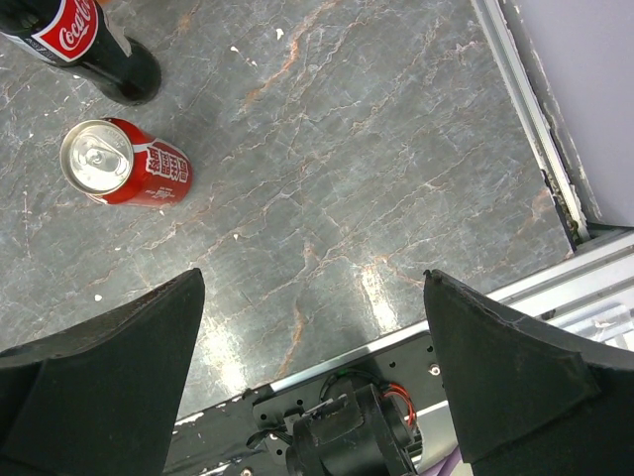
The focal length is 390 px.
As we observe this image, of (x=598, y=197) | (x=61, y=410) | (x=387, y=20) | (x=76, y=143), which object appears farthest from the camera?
(x=598, y=197)

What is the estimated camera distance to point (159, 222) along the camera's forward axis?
0.39 metres

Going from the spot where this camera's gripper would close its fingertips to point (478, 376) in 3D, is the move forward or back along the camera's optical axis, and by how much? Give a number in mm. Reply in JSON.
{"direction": "back", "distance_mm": 51}

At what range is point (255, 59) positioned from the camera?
1.250 feet

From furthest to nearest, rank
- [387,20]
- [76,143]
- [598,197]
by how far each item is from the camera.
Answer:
1. [598,197]
2. [387,20]
3. [76,143]

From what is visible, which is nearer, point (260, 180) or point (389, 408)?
point (389, 408)

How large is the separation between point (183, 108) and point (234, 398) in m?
0.30

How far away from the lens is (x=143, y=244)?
392mm

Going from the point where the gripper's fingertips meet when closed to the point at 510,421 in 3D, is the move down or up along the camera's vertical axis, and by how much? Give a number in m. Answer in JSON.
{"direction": "down", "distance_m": 0.022}

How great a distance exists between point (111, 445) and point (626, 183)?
0.46 metres

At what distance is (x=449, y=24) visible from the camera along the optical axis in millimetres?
375

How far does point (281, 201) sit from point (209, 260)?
9.4 centimetres

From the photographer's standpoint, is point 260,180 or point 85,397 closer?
point 85,397

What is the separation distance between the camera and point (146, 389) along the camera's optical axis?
10.1cm

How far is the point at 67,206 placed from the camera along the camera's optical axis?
39.2 cm

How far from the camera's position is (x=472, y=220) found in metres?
0.38

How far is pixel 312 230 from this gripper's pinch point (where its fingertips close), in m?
0.24

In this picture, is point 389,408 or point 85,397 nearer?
point 85,397

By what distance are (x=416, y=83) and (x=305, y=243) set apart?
191mm

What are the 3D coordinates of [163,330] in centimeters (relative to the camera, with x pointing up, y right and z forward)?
(-2.7, -4.5, 11.2)

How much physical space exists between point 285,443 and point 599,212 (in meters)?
0.42

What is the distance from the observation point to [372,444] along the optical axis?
0.25 m

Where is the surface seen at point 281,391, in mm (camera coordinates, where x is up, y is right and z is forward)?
(-155, -36, 393)

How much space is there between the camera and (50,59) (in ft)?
0.89

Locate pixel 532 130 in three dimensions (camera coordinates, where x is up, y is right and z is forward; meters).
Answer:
(0.110, 0.217, 0.386)

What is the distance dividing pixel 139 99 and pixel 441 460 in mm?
472

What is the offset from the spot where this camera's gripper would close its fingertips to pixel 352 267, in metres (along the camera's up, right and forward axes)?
(-0.011, 0.037, 0.239)
